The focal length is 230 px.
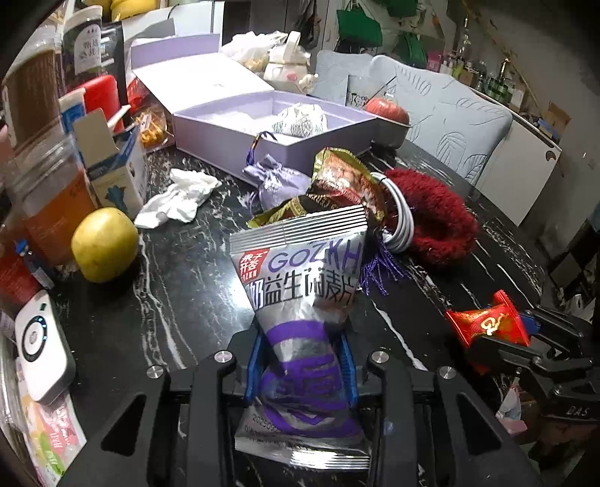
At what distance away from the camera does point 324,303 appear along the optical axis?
7.6 cm

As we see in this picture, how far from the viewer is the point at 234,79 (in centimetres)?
33.4

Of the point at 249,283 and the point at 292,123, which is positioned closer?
the point at 249,283

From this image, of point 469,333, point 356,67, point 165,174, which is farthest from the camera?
point 356,67

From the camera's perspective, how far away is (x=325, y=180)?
0.146 metres

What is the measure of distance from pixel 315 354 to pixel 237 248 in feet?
0.175

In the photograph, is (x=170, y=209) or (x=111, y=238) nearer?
(x=111, y=238)

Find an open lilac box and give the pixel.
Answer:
[266,122]

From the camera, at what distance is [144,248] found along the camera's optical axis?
6.51 inches

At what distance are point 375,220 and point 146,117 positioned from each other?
386mm

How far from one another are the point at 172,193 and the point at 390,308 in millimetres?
213

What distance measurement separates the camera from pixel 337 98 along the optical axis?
2.631ft

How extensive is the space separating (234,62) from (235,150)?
0.359 meters

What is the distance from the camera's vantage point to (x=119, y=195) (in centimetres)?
16.1

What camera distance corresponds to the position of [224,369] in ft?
0.229

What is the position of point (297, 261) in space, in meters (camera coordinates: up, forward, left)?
(-0.003, 0.081, 0.001)

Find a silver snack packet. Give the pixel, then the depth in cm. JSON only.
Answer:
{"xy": [300, 299], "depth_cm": 7.5}

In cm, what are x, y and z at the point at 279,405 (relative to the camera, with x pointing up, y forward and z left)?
(-5.9, 7.5, 0.8)

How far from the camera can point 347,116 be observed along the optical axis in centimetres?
32.8
